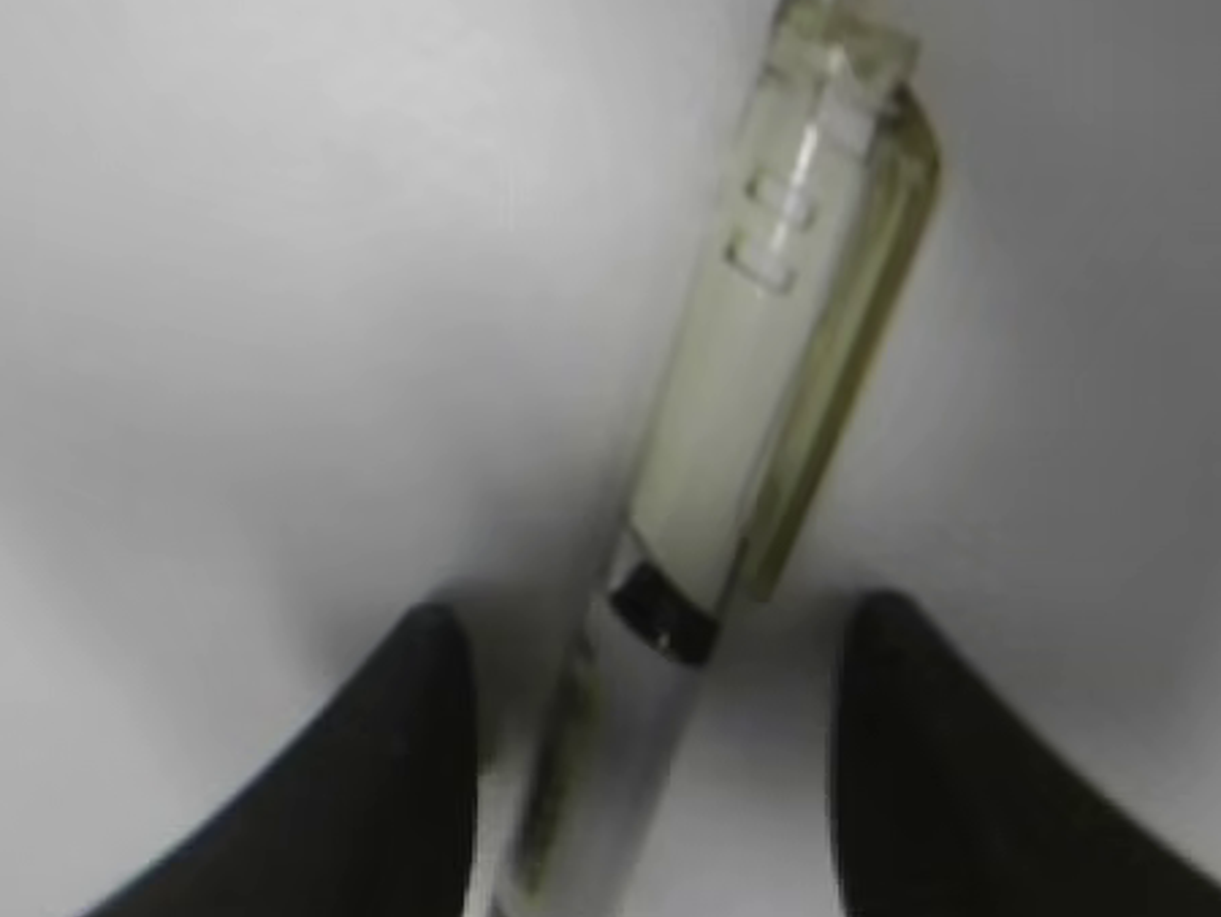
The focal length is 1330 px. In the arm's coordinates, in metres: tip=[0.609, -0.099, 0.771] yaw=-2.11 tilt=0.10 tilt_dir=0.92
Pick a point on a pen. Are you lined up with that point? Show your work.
Pen: pixel (671, 638)
Going straight down, the gripper lands at: (663, 702)
Offset right in the image ~ 0.001 m
Offset up in the image ~ 0.012 m
Image right, in the arm's axes = (cos(yaw), sin(yaw)) = (cos(-2.11), sin(-2.11)) = (-0.513, -0.858)
Image up, in the arm's axes = (-sin(yaw), cos(yaw)) = (0.858, -0.513)
Move = offset right * image right + offset up * image up = 0.001 * (-0.513, -0.858) + 0.012 * (0.858, -0.513) = (0.010, -0.007) m
Target = tip + move = (0.609, -0.099) + (0.010, -0.007) = (0.619, -0.106) m
Length of the move = sqrt(0.010**2 + (-0.007)**2) = 0.012 m
Lined up (within 0.02 m)? 0.012 < 0.02, so yes
